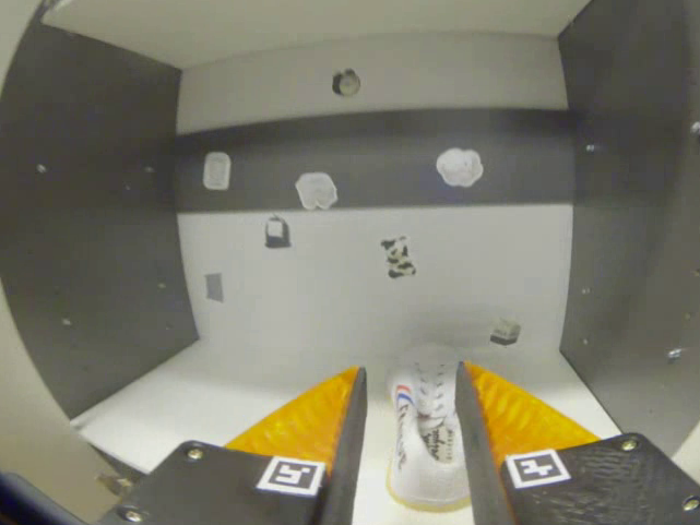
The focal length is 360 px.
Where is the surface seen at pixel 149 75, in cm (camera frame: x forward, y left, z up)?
(33.5, 27.1, 25.3)

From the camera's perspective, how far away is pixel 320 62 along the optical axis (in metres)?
0.354

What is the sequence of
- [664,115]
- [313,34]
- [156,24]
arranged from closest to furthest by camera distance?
[664,115]
[156,24]
[313,34]

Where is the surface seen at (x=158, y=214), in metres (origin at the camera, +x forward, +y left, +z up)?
(0.407, 0.252, 0.062)

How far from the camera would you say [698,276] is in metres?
0.139

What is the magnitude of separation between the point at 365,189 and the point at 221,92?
0.247 m

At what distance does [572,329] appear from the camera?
346mm

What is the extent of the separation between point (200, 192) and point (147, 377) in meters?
0.271

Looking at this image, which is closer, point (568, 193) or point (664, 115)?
point (664, 115)

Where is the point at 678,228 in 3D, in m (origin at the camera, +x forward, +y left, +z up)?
(0.157, -0.217, 0.018)

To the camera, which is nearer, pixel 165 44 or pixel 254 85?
pixel 165 44

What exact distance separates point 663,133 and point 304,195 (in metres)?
0.363

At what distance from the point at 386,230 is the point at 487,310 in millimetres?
161

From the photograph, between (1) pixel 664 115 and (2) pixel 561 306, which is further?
(2) pixel 561 306

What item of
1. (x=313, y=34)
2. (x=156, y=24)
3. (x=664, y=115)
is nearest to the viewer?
(x=664, y=115)

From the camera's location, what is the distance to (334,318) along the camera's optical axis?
0.426 m

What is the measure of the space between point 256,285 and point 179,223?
0.147 m

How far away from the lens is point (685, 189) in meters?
0.144

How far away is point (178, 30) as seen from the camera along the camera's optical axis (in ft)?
0.878

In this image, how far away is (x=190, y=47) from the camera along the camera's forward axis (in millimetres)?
321

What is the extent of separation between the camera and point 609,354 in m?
0.256

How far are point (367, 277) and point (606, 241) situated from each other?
0.262 m

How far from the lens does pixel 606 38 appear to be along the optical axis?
18.4 centimetres
